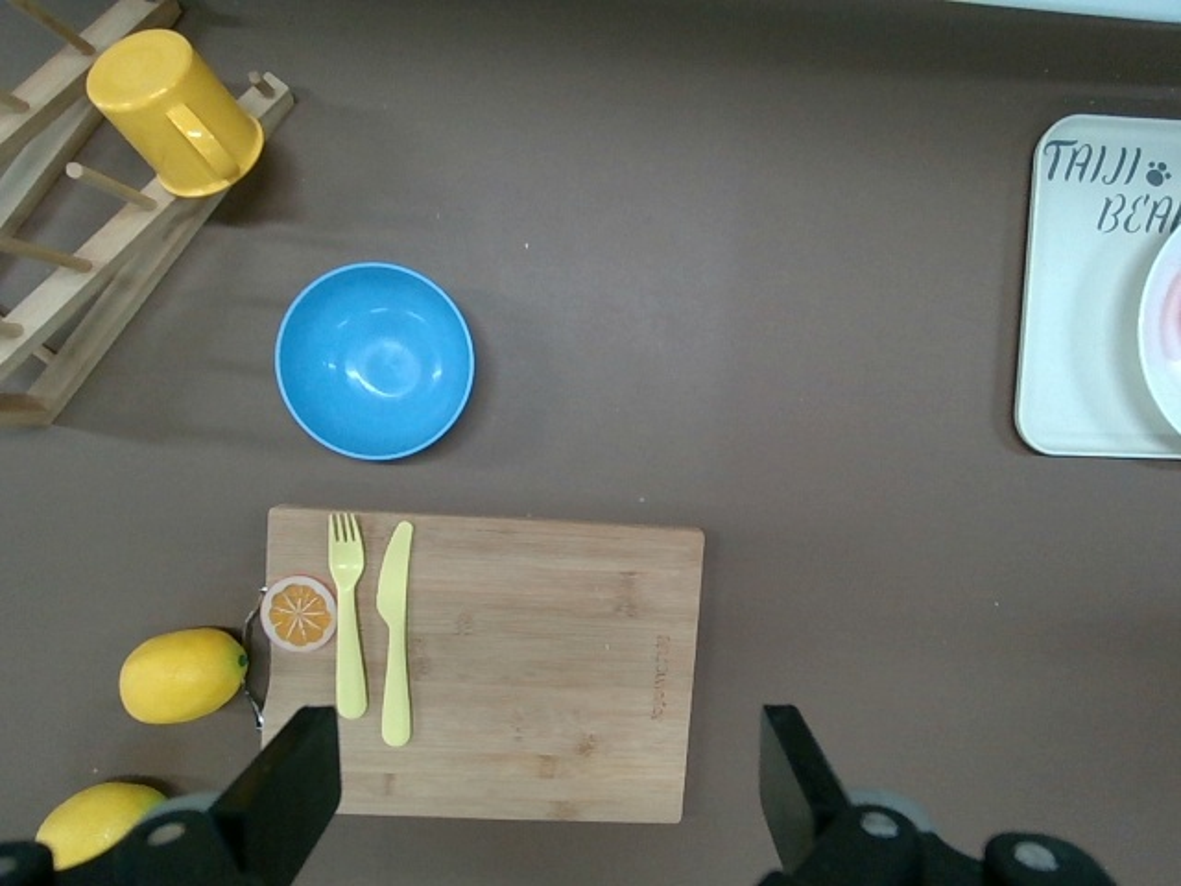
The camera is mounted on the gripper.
If only a small patch of counter is free, is the orange at (298,613) the worse one to put there rather than the plate at (375,355)?
[A] no
[B] yes
Answer:
[A]
Panning which way, right or left, would carry the plate at (375,355) out of view before it ever reaches the centre?
[A] right
[B] left
Answer:
[A]
Does the plate at (375,355) lie within pixel columns 0 to width / 2?
[A] no
[B] yes
Answer:
[B]
